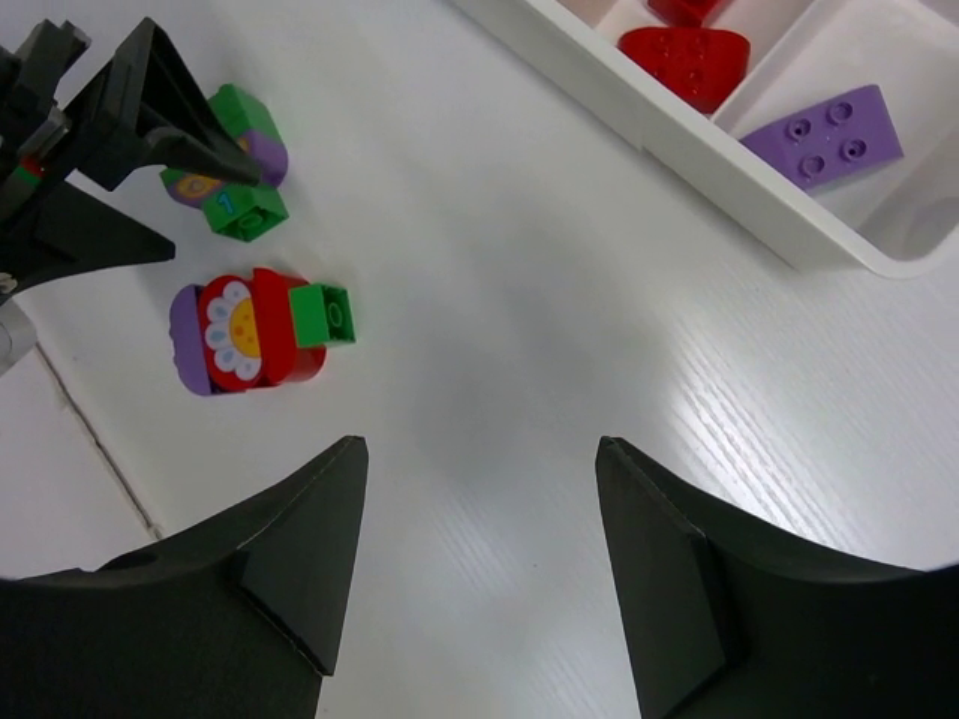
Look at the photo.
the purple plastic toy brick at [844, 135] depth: 24 cm
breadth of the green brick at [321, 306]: 3 cm
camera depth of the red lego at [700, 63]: 27 cm
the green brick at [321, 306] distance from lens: 31 cm
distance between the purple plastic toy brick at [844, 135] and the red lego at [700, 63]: 7 cm
